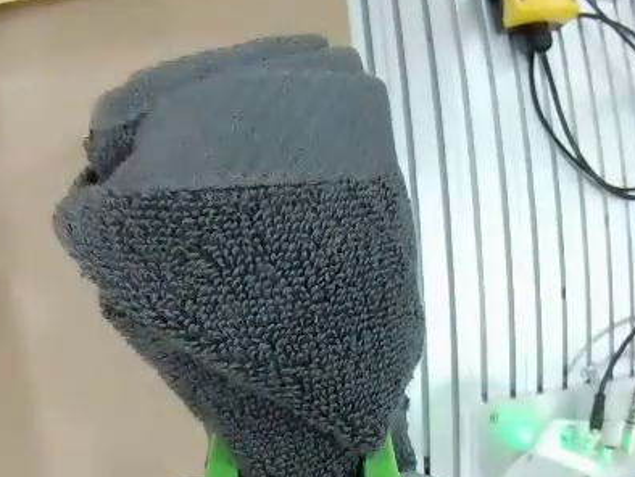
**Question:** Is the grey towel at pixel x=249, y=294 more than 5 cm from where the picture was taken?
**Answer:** yep

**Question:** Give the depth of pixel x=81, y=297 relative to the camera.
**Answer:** Pixel x=81, y=297 appears at a camera distance of 32.4 cm.

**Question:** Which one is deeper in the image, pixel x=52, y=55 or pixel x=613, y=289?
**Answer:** Between pixel x=52, y=55 and pixel x=613, y=289, the one that lies farther from the camera is pixel x=613, y=289.

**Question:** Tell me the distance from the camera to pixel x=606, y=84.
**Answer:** Pixel x=606, y=84 lies at roughly 56.0 cm from the camera.

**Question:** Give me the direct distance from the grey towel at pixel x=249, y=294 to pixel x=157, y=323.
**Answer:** The 3D distance between the grey towel at pixel x=249, y=294 and pixel x=157, y=323 comes to 1.7 cm.

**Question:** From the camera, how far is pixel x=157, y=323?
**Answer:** The distance from the camera to pixel x=157, y=323 is 9.9 cm.

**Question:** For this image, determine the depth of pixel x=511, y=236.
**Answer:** As far as I can tell, pixel x=511, y=236 is 53.6 cm from the camera.

